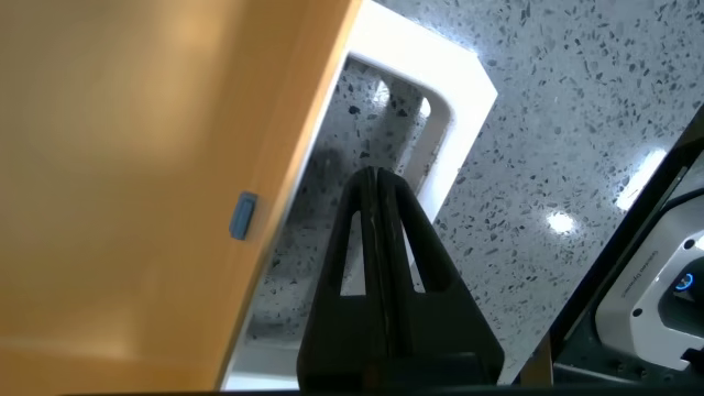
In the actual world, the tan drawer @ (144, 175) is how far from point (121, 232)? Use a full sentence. Point (121, 232) lies at a distance from the tan drawer @ (144, 175) of about 2.4 centimetres.
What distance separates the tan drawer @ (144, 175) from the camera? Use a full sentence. From where the picture was taken, the tan drawer @ (144, 175) is about 12.3 centimetres away.
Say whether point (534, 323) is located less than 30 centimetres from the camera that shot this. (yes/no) yes
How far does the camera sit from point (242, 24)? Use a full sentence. Seen from the camera, point (242, 24) lies at a depth of 11.4 centimetres.
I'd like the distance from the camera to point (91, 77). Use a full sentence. The depth at point (91, 77) is 11.5 centimetres.
